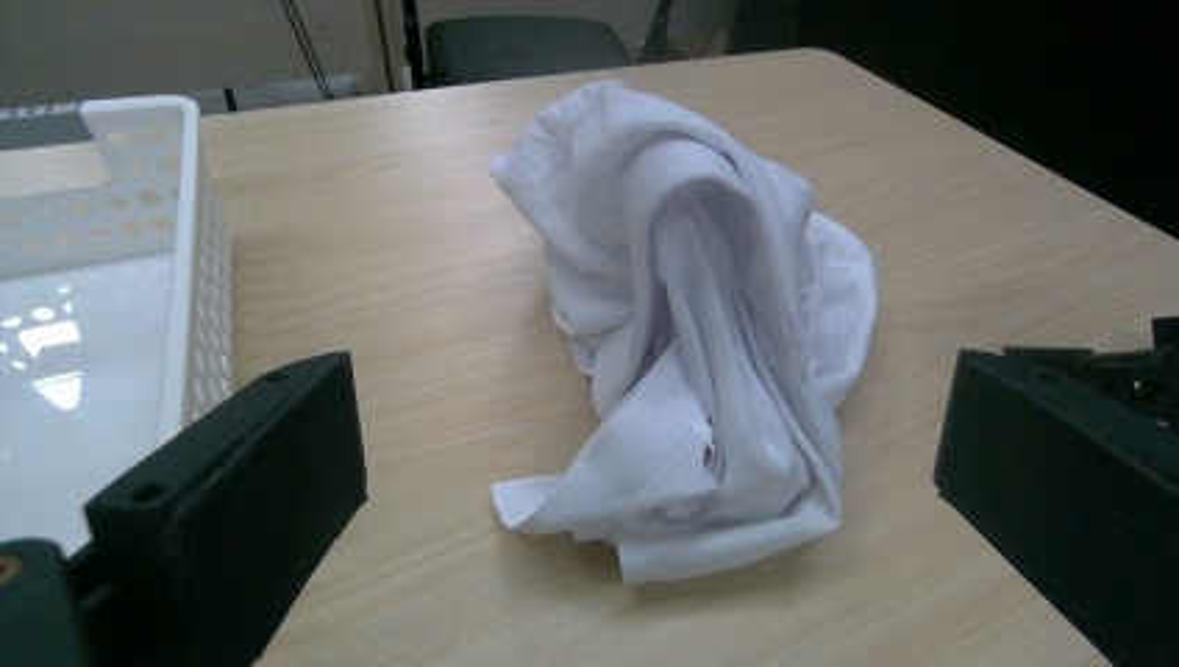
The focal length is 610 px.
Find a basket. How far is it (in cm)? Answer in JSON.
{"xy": [107, 279], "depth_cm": 29.5}
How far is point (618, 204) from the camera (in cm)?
21.4
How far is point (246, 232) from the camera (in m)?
0.33
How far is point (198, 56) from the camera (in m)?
1.30
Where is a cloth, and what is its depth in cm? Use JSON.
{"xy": [704, 334], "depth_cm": 19.3}
